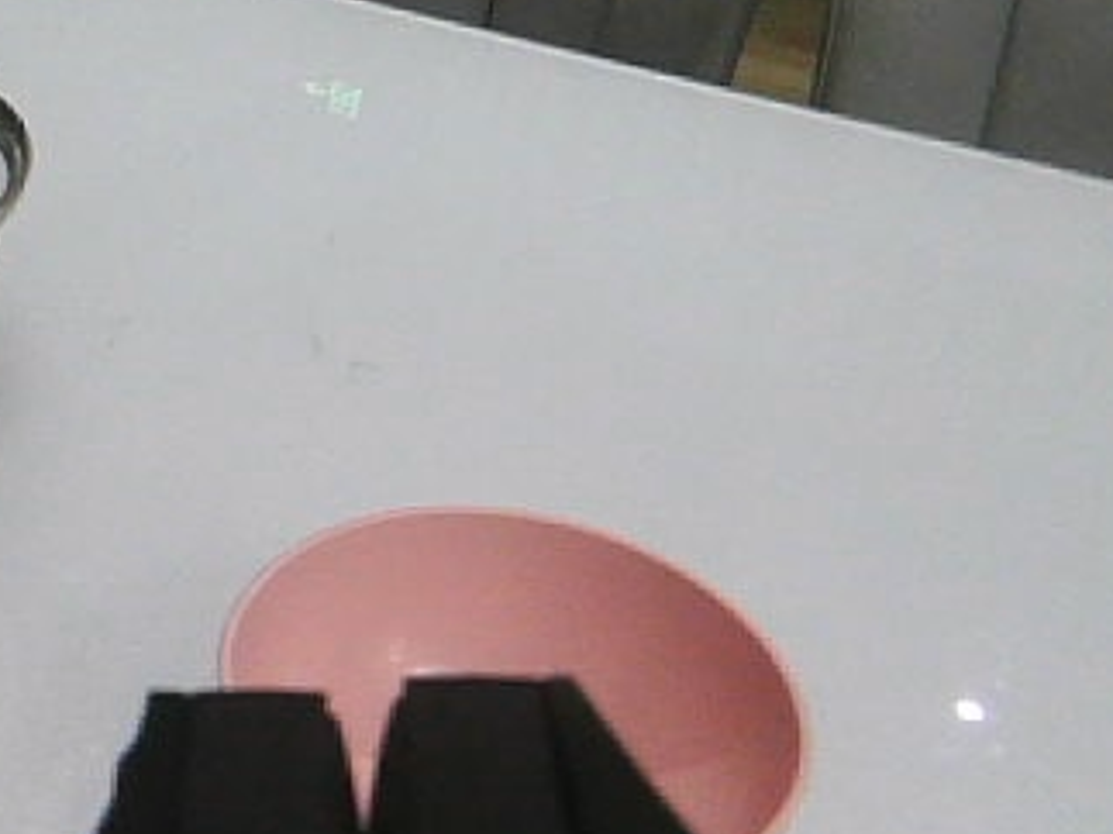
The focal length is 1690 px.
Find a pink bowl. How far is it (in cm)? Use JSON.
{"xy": [408, 594], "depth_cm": 44.4}
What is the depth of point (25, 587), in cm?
49.4
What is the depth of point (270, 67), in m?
0.890
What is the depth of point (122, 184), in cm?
74.8
